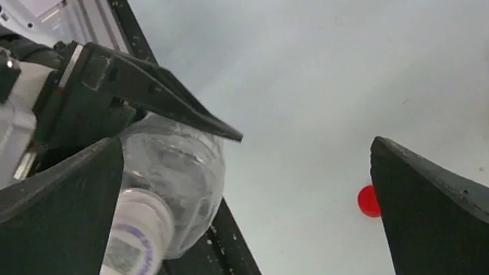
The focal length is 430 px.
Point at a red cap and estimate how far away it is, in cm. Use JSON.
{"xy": [366, 205], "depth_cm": 43.5}
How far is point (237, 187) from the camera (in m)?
0.502
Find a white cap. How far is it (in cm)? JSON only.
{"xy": [141, 235], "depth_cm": 15.6}
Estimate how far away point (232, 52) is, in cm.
59.7
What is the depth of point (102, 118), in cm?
26.9
